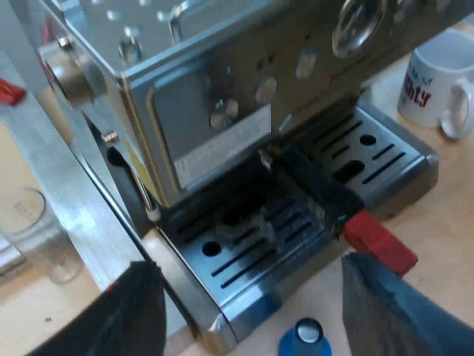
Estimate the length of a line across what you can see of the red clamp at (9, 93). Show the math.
Actual size ≈ 2.7 cm
Opposite edges: (5, 103), (13, 85)
Size in the image = √((13 - 5)² + (103 - 85)²) = 20 px
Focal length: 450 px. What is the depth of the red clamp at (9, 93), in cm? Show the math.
Depth = focal length × actual size / size in the image = 450 × 2.7 / 20 = 60.8 cm
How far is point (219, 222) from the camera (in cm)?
46.4
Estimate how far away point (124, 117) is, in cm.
22.1
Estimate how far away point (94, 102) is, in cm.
27.5
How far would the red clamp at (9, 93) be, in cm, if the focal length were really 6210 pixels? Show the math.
Depth = focal length × actual size / size in the image = 6210 × 2.7 / 20 = 838.4 cm
